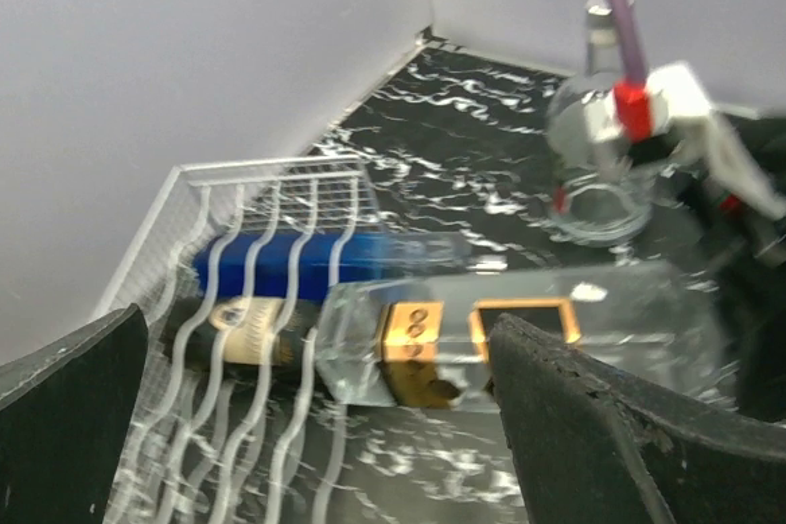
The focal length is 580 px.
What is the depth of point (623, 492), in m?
0.083
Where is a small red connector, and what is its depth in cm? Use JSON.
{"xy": [631, 96], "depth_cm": 22.3}
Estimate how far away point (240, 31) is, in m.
0.710
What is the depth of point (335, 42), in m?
0.817
